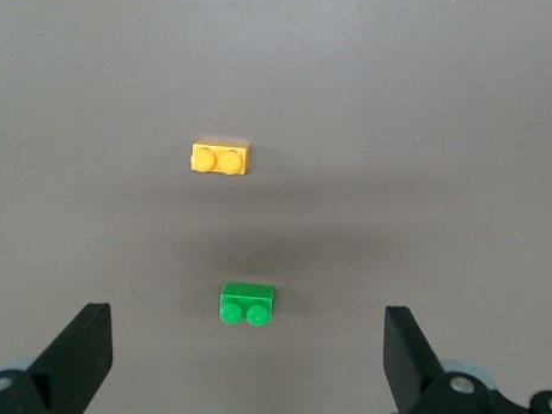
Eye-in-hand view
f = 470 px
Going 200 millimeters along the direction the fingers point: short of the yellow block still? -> Yes.
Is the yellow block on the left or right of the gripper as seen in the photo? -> Left.
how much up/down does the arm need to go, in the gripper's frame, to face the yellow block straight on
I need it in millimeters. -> 12 millimeters up.
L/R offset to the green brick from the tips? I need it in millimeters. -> 35 millimeters left.
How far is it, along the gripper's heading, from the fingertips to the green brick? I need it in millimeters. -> 383 millimeters.
